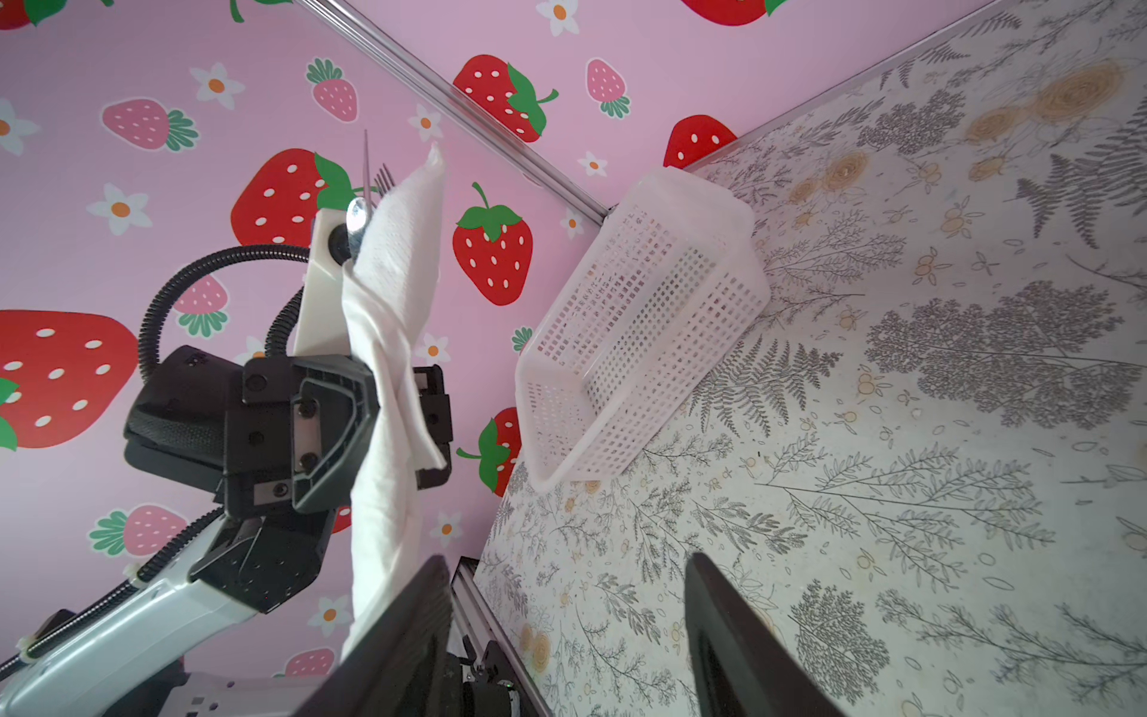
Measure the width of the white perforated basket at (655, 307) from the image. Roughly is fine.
~35 centimetres

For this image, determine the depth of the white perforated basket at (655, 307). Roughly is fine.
~57 centimetres

